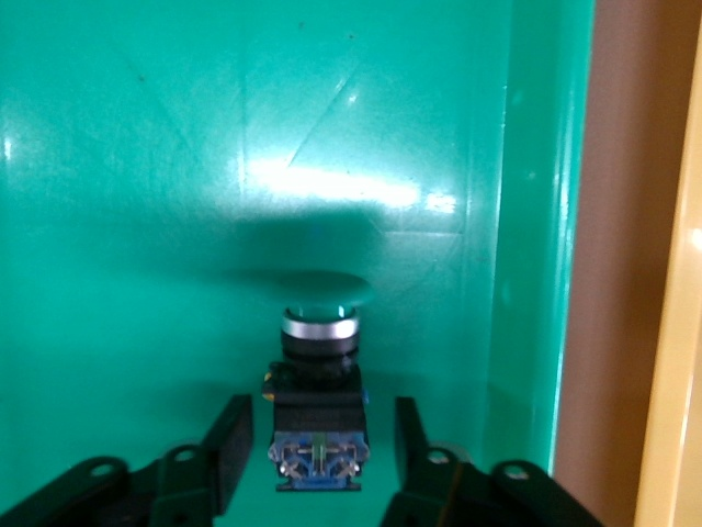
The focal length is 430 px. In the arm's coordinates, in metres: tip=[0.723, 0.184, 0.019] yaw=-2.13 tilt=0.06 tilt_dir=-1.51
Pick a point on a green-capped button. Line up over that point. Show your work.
Green-capped button: at (319, 389)
Going straight down, the gripper lands at: (325, 419)
Gap right in the image ≈ -0.002 m
Gap up in the image ≈ 0.014 m
Image right, in the arm's axes = (cos(yaw), sin(yaw)) = (cos(-2.13), sin(-2.13)) = (-0.531, -0.848)
Image up, in the arm's axes = (-sin(yaw), cos(yaw)) = (0.848, -0.531)
Move = gap right * image right + gap up * image up = -0.002 * (-0.531, -0.848) + 0.014 * (0.848, -0.531) = (0.013, -0.006) m
New position = tip + move = (0.723, 0.184) + (0.013, -0.006) = (0.736, 0.178) m
Length of the move = sqrt(0.013^2 + (-0.006)^2) = 0.014 m
Lined up already (within 0.02 m)? 0.014 < 0.02, so yes
